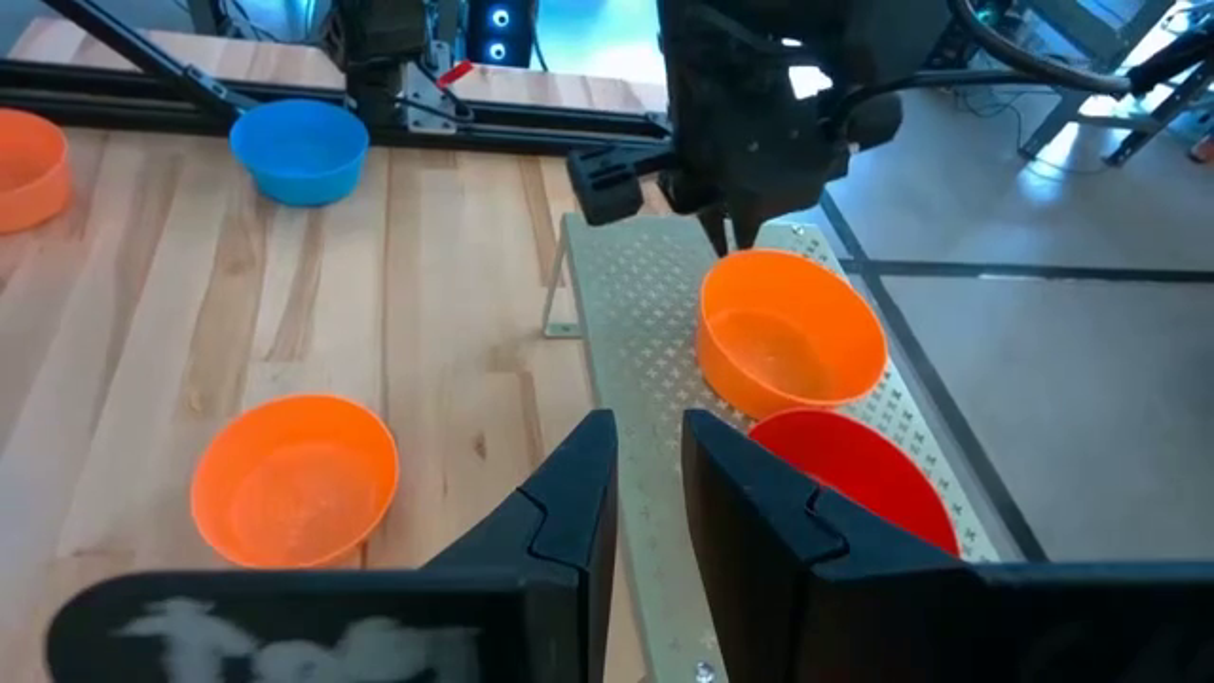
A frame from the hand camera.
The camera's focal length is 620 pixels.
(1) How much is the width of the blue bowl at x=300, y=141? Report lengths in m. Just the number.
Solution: 0.121
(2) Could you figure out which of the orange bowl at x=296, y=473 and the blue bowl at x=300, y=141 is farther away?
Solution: blue bowl
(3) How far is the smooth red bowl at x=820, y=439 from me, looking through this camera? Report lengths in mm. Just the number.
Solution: 343
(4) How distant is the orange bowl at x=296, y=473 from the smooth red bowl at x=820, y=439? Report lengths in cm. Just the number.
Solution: 34.7
